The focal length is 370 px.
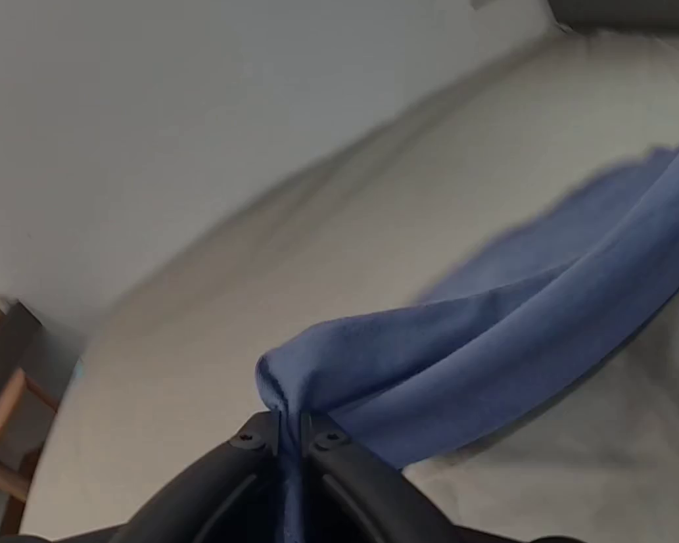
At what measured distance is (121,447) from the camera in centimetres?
55.3

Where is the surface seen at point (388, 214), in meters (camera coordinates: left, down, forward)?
(-0.096, -0.110, 0.721)

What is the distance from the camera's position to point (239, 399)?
0.530 m

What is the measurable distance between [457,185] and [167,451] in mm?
684

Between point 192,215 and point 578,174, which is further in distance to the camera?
point 192,215

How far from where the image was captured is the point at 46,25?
2.247 feet

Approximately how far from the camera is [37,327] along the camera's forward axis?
1090mm

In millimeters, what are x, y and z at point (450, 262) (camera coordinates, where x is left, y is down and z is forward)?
(-164, -12, 537)

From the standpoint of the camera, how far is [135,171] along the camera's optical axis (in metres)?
0.984

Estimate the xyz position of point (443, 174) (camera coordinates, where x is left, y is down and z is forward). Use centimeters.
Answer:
(-21.5, -19.4, 73.1)

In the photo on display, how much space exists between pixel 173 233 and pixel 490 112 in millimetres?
994

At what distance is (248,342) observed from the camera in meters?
0.626

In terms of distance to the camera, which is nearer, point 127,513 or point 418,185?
point 127,513

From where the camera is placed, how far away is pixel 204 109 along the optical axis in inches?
37.89

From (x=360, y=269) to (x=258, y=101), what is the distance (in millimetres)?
665

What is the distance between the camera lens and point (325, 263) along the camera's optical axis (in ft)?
2.289

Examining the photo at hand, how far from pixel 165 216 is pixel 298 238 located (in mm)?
529

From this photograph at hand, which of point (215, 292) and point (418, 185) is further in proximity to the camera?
point (215, 292)

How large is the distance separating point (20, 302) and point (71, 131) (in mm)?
708

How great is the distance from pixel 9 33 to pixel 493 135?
4.496 feet

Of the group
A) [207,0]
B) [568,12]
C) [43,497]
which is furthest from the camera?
[568,12]

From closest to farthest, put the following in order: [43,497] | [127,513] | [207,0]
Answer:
[127,513], [43,497], [207,0]

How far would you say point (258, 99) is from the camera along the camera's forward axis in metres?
0.993
